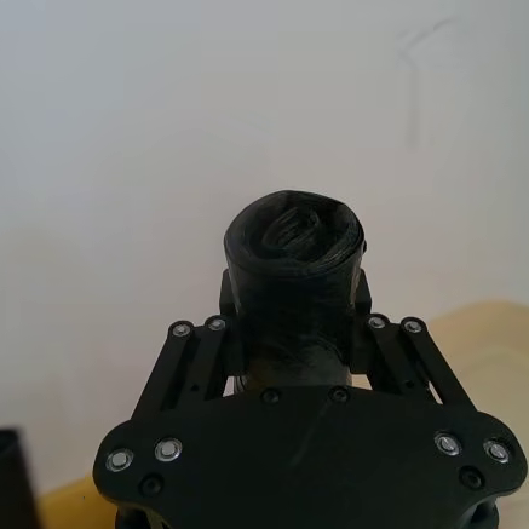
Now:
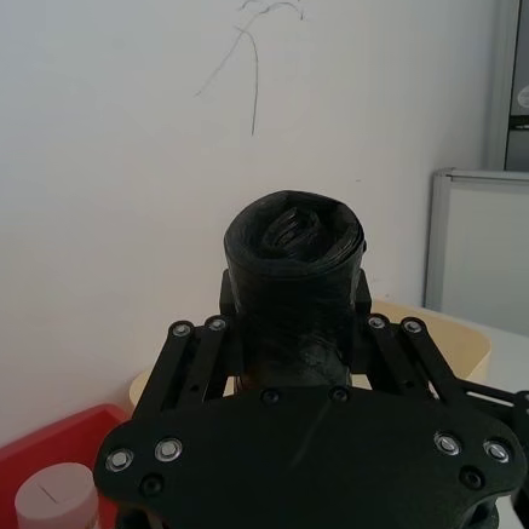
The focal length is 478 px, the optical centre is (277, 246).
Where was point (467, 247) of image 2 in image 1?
out of view
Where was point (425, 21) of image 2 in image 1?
out of view
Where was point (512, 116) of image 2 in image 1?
out of view
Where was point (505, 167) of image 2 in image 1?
out of view
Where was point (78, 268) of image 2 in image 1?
hidden
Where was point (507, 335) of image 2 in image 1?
out of view
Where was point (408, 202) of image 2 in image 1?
out of view
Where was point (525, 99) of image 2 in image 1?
out of view
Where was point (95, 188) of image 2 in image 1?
hidden
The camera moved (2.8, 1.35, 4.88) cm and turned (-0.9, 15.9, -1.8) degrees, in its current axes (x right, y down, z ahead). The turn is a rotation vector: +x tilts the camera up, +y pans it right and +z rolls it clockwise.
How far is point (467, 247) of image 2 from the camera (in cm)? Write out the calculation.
Match in image 1: out of view, so can't triangulate
Depth by eye: about 99.7 cm
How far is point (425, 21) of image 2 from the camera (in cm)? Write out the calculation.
Match in image 1: out of view, so can't triangulate
Depth by eye: about 86.6 cm
